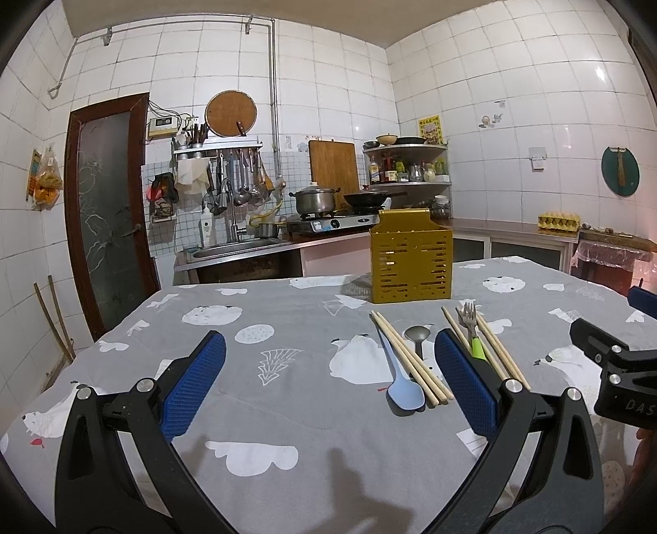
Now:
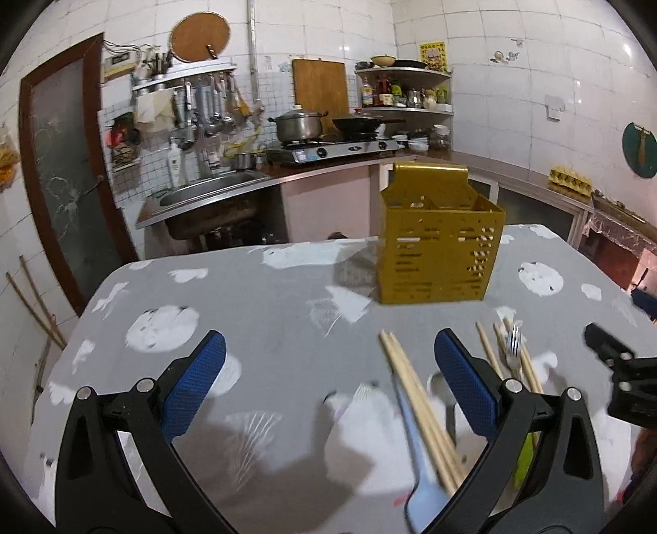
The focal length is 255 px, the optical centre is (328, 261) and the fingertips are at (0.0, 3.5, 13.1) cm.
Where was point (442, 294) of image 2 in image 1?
[416, 292]
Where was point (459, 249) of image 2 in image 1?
[422, 257]
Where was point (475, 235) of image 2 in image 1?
[433, 247]
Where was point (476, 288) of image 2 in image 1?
[442, 288]
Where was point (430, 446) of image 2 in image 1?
[404, 359]
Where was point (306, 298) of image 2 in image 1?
[321, 300]
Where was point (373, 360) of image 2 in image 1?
[366, 325]
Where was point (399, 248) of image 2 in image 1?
[381, 260]
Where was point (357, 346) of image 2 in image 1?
[355, 319]
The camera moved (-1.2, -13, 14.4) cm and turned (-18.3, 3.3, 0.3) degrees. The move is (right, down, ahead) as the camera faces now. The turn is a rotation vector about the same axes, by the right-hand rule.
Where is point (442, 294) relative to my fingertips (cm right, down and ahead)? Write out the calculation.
Match in image 1: (416, 292)
Lens distortion: small
Corrected for the turn = (416, 292) rotated by (18.3, -3.3, -0.3) degrees = (401, 209)
Parallax in y = 209 - 294 = -85 px
Pixels from centre = 209 - 261 = -52 px
Depth = (focal length * move down - pixels from centre * move ahead) / parallax = (255 * (-13) - (-52) * 14.4) / (-85) = (-3315 - (-748.8)) / (-85) = -2566.2 / (-85) = 30.2 cm
Right of the camera ~ 14.6 cm
Down from the camera ~ 4.2 cm
From the fingertips = (right, down, depth) - fingertips = (14.6, 4.2, 30.2) - (0.0, 3.5, 13.1) = (14.6, 0.7, 17.1) cm
Would the fingertips close on that exact spot? no
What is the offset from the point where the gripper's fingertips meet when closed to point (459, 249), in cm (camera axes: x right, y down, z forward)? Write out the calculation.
Match in image 1: (422, 257)
Lens distortion: small
Corrected for the turn = (422, 257) rotated by (18.3, -3.3, -0.3) degrees = (410, 173)
Parallax in y = 173 - 249 = -76 px
Pixels from centre = 173 - 261 = -88 px
Depth = (focal length * move down - pixels from centre * move ahead) / parallax = (255 * (-13) - (-88) * 14.4) / (-76) = (-3315 - (-1267.2)) / (-76) = -2047.8 / (-76) = 26.9 cm
Right of the camera ~ 15.2 cm
Down from the camera ~ -1.5 cm
From the fingertips = (right, down, depth) - fingertips = (15.2, -1.5, 26.9) - (0.0, 3.5, 13.1) = (15.2, -5.0, 13.8) cm
Would the fingertips close on that exact spot? no
